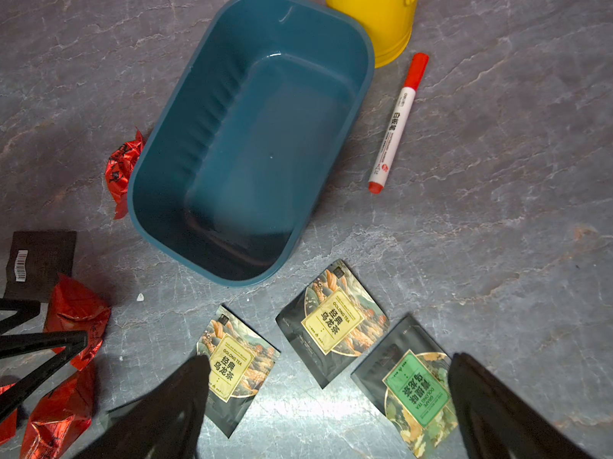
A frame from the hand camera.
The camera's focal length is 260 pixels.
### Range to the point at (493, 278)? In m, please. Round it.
0.23 m

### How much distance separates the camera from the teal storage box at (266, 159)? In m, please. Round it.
0.29 m

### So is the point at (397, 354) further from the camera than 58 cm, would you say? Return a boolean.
False

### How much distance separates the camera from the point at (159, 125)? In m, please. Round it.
0.25 m

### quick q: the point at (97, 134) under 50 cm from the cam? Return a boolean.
True

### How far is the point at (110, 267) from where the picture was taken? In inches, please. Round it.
13 in

